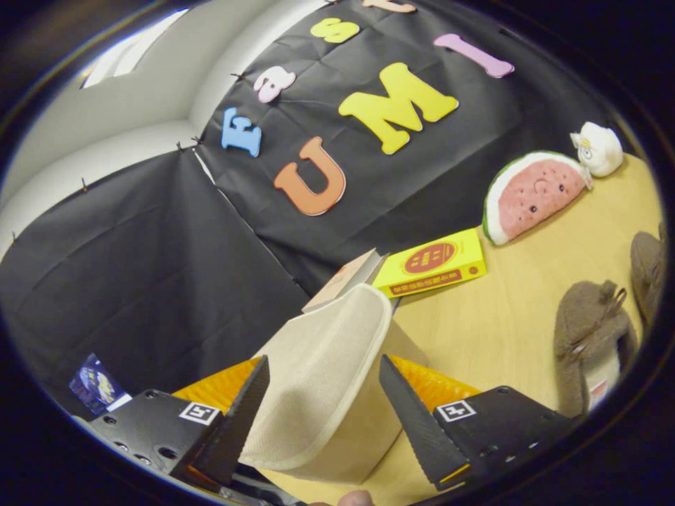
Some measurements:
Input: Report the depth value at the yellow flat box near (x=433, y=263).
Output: around 455 mm
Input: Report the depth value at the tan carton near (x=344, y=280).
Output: around 623 mm
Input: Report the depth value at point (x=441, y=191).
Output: around 678 mm
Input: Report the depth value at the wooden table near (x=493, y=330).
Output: around 245 mm
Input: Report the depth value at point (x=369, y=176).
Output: around 787 mm
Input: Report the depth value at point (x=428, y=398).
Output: around 81 mm
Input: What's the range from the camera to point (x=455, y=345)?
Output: around 276 mm
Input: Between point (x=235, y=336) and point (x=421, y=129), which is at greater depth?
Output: point (x=235, y=336)
